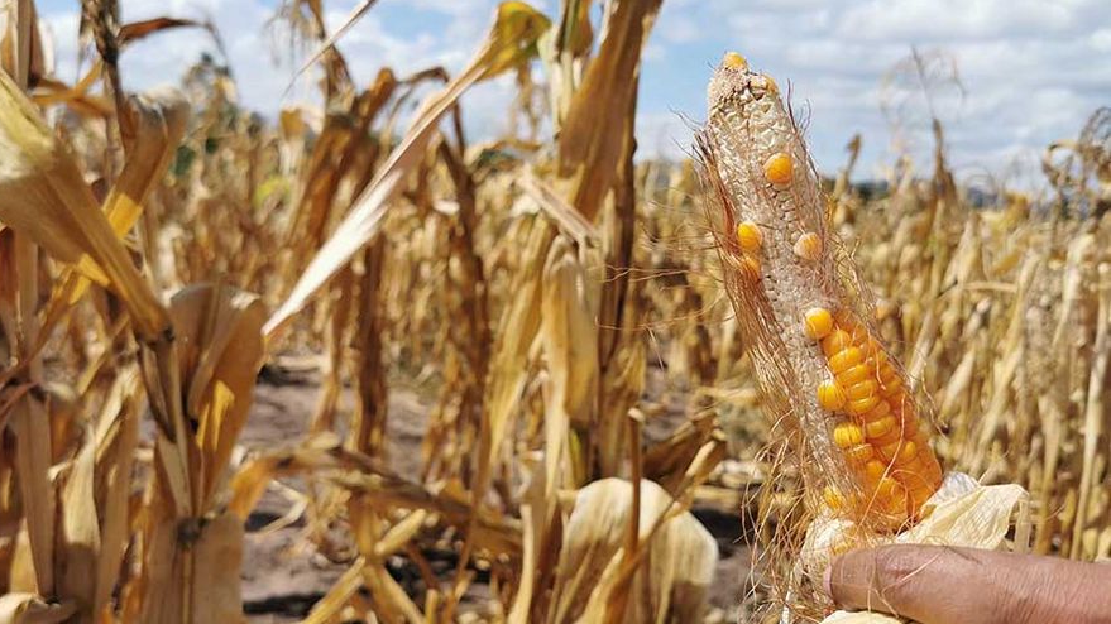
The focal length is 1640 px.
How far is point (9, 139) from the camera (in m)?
0.597
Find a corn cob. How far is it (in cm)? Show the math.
Position in the image: (808, 311)
Edge pixels: (717, 72), (891, 527)
Apparent size = √((891 − 717)² + (527 − 72)²) = 487 px
Real size ≈ 15.0 cm
Distance = focal length × real size / apparent size = 1640 × 15.0 / 487 = 50.5 cm
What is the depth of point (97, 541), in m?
0.686
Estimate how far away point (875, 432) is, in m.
0.503
